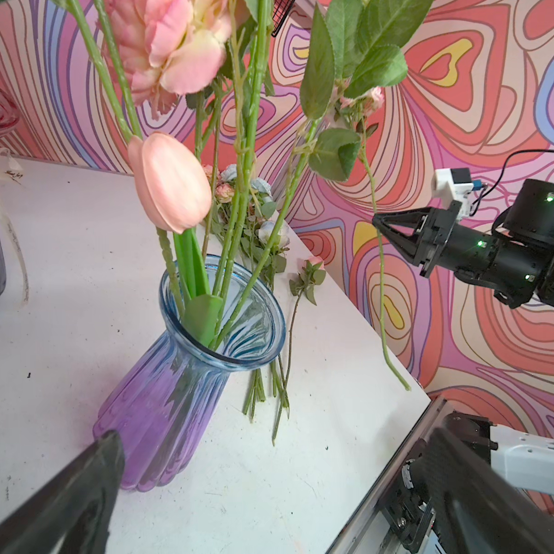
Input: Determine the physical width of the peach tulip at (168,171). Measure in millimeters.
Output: About 33 mm across.
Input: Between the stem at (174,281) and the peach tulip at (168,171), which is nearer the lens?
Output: The peach tulip sits closer.
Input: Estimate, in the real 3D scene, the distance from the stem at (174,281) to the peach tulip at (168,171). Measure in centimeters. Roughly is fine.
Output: I get 8 cm.
